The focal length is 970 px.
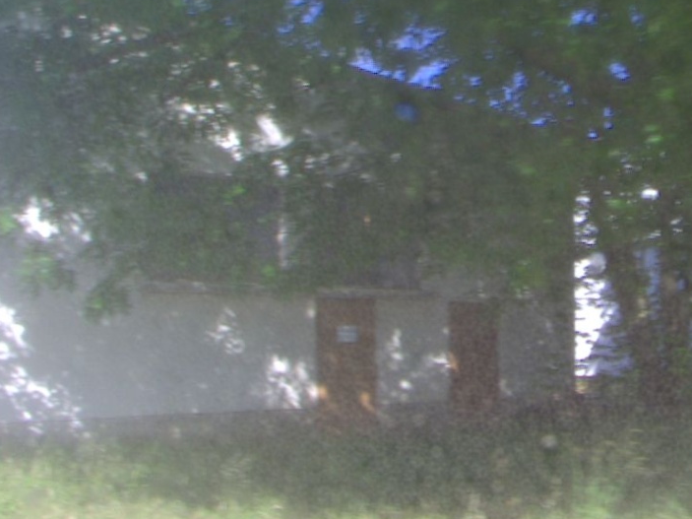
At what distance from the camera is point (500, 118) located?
226 inches

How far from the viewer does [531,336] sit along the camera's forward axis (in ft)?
49.7

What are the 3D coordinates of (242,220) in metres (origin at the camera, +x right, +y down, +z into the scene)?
(-0.60, -0.22, 6.18)

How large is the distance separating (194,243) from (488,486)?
9.36 ft

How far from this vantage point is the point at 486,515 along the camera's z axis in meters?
6.83

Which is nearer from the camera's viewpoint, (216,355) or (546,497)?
(546,497)

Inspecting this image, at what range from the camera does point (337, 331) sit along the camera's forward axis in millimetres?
13464

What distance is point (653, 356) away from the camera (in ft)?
41.2

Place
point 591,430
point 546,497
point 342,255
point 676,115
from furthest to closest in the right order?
point 591,430 → point 546,497 → point 342,255 → point 676,115

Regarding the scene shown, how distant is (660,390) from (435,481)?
20.3 feet

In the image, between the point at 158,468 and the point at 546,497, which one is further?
the point at 158,468

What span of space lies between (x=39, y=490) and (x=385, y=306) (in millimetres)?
6638

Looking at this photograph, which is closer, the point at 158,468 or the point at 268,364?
the point at 158,468

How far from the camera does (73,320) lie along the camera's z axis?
39.0ft

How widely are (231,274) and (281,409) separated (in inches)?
275

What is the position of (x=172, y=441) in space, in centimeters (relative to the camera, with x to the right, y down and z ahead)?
(-176, 184, 1041)

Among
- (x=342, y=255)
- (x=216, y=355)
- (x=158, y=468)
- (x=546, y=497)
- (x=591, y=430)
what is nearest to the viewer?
(x=342, y=255)

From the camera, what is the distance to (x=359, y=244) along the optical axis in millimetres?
6170

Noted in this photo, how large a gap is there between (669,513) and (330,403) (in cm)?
752

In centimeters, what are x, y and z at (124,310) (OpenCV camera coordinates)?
(-151, 36, 714)

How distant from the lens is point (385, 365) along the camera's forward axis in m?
13.9

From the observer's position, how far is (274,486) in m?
8.11

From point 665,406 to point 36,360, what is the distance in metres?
7.85
